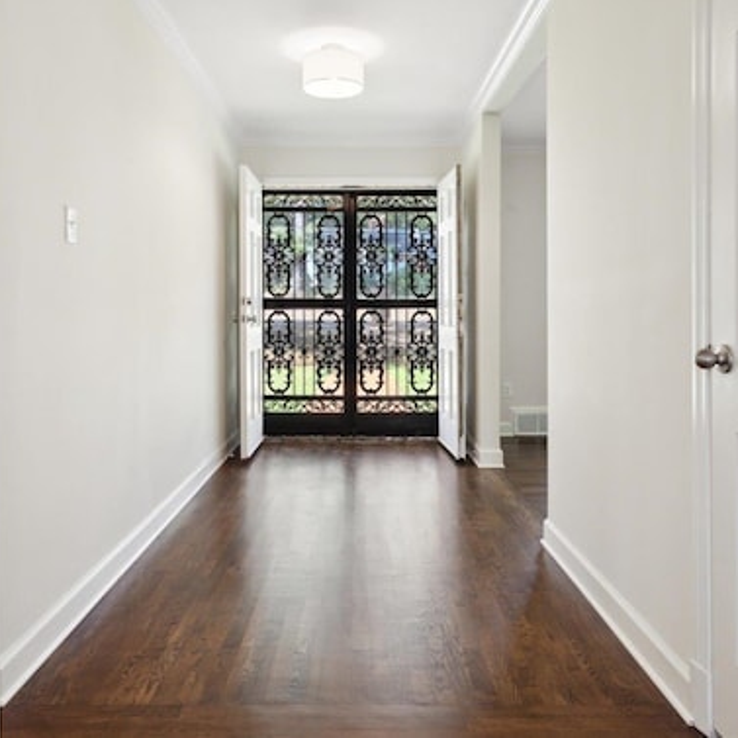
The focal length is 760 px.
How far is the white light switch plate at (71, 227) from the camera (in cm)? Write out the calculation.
Opposite edges: (71, 205), (71, 244)
Actual size: about 12.1 cm
Apparent size = 244 - 205 = 39 px
Depth = focal length * actual size / apparent size = 760 * 12.1 / 39 = 235.8 cm
